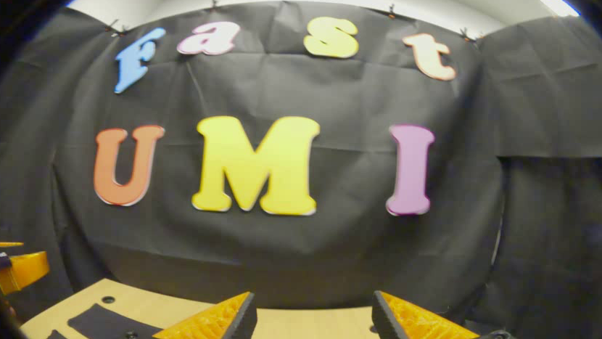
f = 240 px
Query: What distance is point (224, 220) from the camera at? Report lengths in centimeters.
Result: 60.2 cm
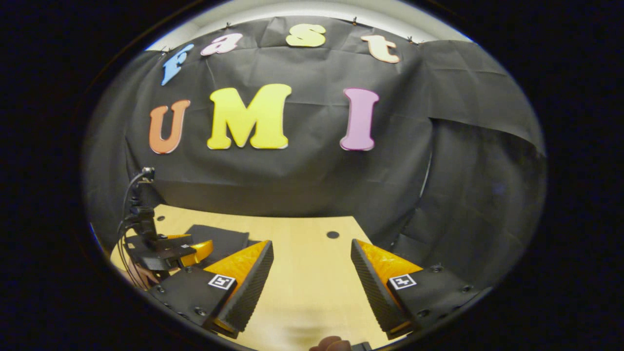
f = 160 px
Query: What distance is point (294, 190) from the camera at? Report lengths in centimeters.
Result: 66.9 cm
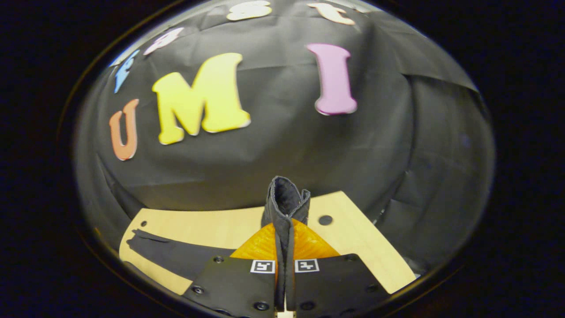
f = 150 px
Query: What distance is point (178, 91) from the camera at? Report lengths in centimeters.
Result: 34.7 cm
